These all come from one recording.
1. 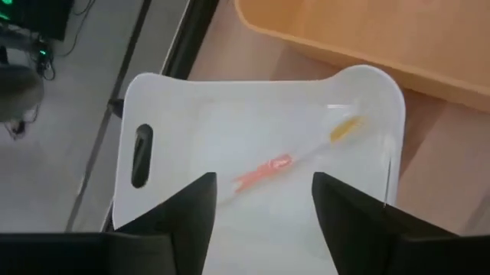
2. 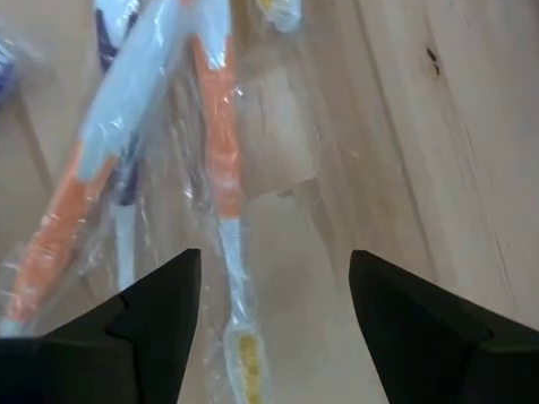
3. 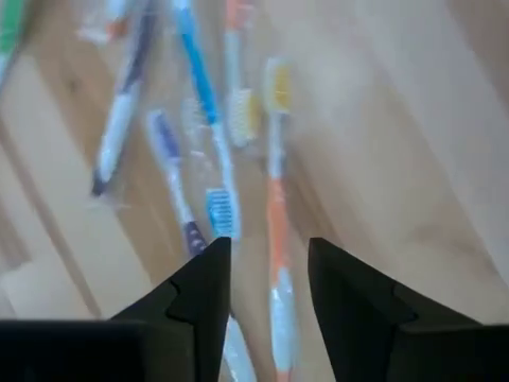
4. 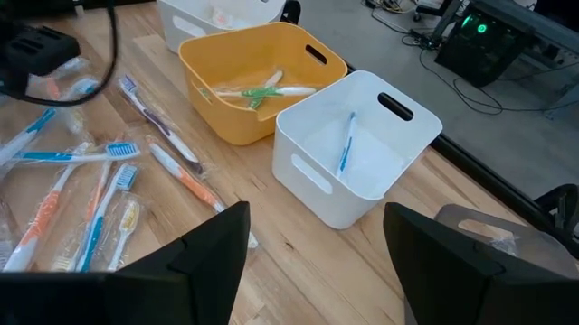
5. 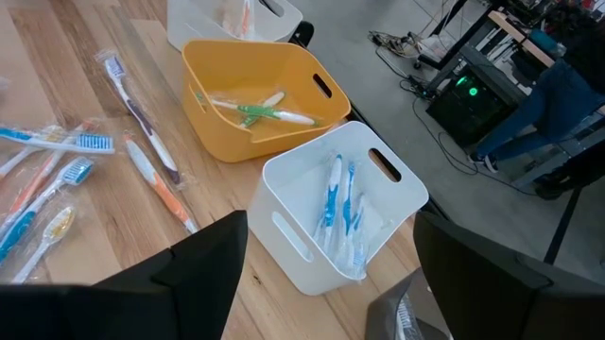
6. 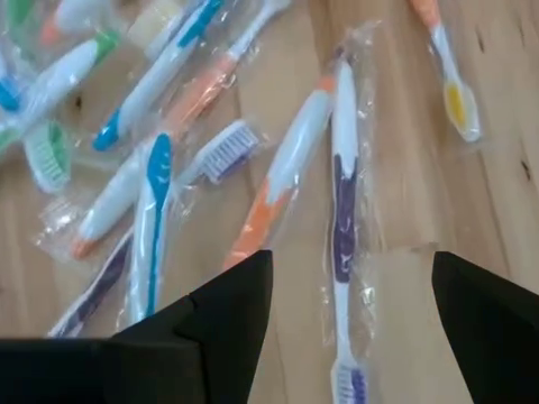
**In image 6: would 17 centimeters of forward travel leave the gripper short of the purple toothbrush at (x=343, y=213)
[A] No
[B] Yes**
[A] No

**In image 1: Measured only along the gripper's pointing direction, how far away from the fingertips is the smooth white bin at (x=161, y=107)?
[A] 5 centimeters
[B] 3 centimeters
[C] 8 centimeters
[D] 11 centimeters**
[D] 11 centimeters

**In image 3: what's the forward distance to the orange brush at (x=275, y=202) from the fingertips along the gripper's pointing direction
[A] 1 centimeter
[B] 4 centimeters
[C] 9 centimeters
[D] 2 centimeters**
[C] 9 centimeters

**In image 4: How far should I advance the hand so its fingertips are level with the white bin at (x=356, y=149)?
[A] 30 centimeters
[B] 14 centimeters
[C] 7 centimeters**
[A] 30 centimeters

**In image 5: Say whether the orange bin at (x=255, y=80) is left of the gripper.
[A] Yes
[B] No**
[A] Yes

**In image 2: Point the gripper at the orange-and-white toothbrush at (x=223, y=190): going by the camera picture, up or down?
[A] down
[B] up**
[B] up

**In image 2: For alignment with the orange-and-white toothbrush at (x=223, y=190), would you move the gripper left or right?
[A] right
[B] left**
[B] left

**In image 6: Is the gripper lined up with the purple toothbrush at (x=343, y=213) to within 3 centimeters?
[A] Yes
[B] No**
[A] Yes

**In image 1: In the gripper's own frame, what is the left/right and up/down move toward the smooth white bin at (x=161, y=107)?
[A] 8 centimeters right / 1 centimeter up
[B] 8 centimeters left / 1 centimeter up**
[B] 8 centimeters left / 1 centimeter up

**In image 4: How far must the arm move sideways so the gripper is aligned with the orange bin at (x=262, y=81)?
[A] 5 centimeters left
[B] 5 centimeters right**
[A] 5 centimeters left

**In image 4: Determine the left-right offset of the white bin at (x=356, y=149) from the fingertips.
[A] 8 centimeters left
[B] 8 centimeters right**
[B] 8 centimeters right

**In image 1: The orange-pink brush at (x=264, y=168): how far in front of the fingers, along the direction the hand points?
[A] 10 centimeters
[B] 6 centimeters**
[A] 10 centimeters

